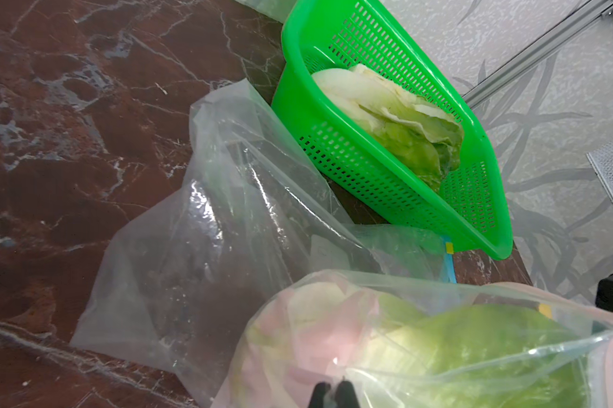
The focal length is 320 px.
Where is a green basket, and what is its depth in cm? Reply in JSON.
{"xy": [341, 29], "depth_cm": 45.1}
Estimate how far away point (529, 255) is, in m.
0.760
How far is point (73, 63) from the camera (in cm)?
23.9
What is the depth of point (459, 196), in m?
0.514
